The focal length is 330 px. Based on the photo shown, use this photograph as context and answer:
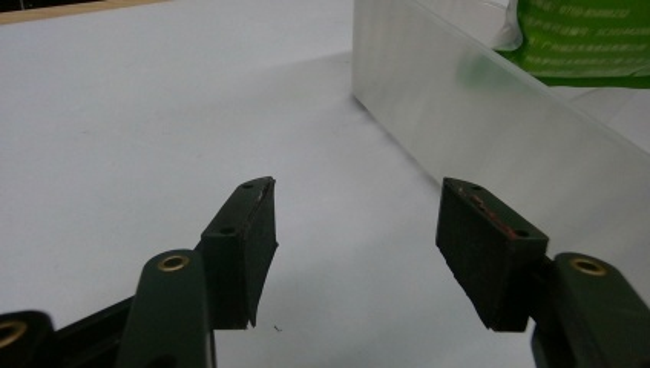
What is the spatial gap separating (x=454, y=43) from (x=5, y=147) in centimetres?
26.9

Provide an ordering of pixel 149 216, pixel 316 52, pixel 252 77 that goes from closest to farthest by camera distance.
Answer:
pixel 149 216 < pixel 252 77 < pixel 316 52

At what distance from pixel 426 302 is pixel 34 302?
0.184m

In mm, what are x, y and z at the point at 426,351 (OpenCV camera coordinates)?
(46, 76, 150)

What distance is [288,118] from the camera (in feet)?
0.792

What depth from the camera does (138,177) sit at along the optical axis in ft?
0.657

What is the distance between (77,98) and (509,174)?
0.935 ft

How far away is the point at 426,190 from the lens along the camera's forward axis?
0.682ft

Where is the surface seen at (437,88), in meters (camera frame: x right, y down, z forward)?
(0.059, -0.050, 0.173)

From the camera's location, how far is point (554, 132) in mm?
125

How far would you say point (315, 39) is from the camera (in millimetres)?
314

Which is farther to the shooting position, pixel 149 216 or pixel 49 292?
pixel 149 216

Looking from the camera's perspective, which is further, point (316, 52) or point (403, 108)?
point (316, 52)

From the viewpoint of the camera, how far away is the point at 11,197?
0.186 m

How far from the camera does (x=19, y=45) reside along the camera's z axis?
10.88 inches

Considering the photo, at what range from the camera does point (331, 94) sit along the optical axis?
0.263m

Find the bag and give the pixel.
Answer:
[581,39]

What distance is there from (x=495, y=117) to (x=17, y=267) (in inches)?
9.34
